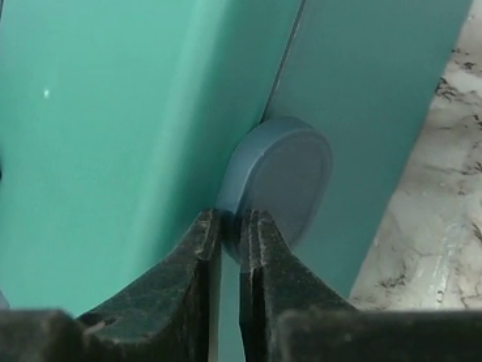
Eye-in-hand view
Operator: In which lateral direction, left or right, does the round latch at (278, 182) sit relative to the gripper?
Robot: The round latch at (278, 182) lies to the gripper's right.
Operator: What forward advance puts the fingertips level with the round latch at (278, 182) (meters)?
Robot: The round latch at (278, 182) lies ahead of the gripper tips, along the gripper axis, by 0.009m.
